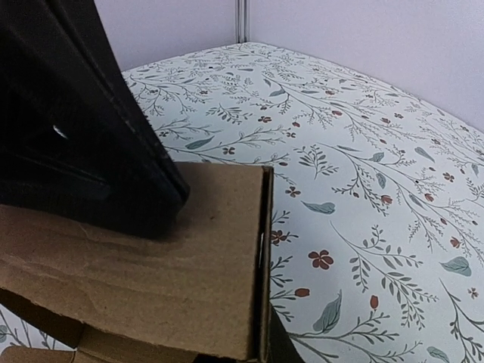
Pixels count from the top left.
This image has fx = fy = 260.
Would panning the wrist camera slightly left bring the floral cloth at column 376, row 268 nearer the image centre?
no
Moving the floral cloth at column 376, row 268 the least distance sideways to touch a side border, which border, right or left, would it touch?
right
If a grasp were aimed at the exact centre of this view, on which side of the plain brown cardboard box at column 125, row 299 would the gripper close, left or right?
right
